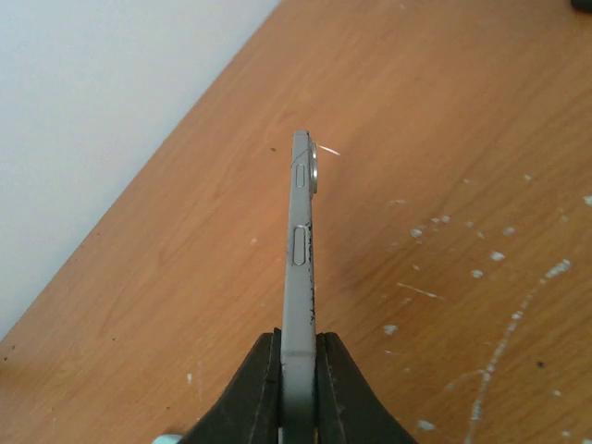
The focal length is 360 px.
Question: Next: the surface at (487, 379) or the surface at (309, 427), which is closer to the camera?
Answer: The surface at (309, 427)

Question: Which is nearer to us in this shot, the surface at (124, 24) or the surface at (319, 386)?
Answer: The surface at (319, 386)

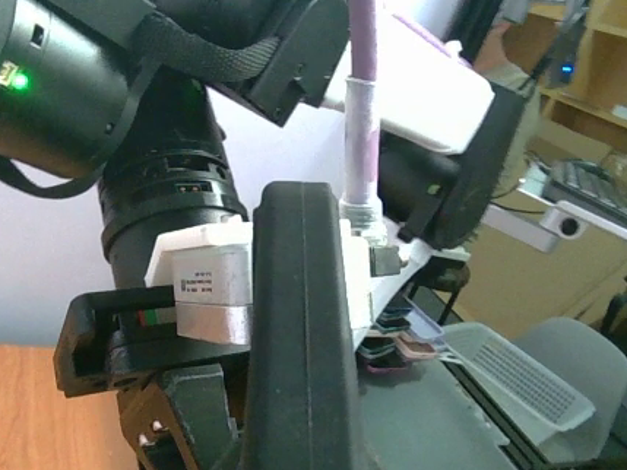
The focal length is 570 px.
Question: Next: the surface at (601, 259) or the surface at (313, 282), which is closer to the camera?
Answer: The surface at (313, 282)

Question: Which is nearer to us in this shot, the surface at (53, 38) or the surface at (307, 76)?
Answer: The surface at (53, 38)

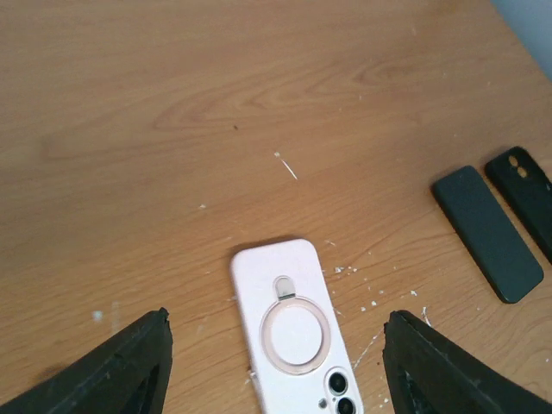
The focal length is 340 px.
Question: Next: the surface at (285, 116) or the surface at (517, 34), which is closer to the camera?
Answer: The surface at (285, 116)

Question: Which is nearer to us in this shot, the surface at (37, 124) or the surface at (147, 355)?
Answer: The surface at (147, 355)

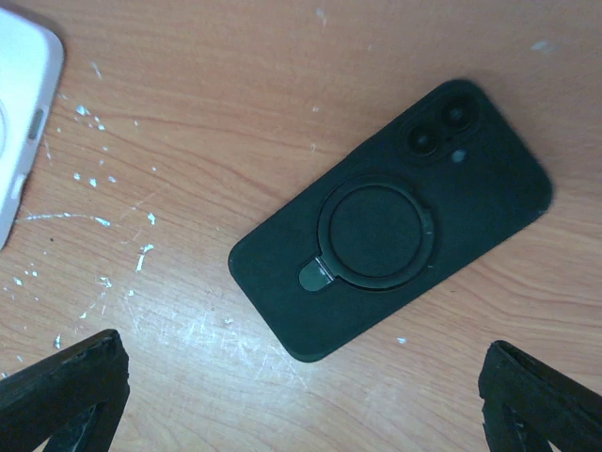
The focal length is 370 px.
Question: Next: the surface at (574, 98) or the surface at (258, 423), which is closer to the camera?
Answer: The surface at (574, 98)

